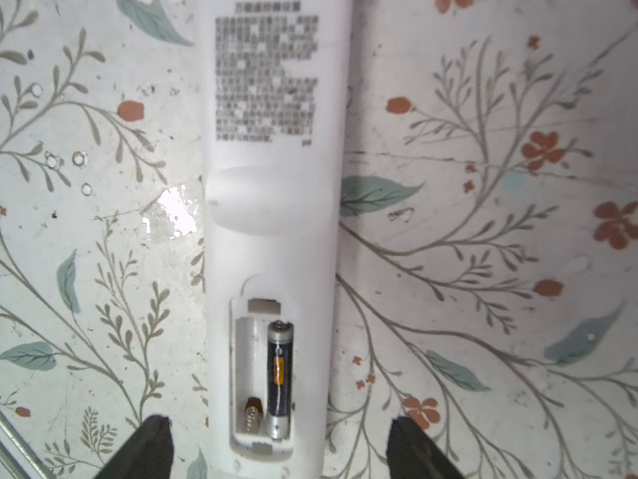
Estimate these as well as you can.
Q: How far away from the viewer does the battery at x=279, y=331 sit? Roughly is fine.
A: Looks like 5 in.
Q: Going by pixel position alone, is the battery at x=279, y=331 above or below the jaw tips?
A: The battery at x=279, y=331 appears above the jaw tips in the picture.
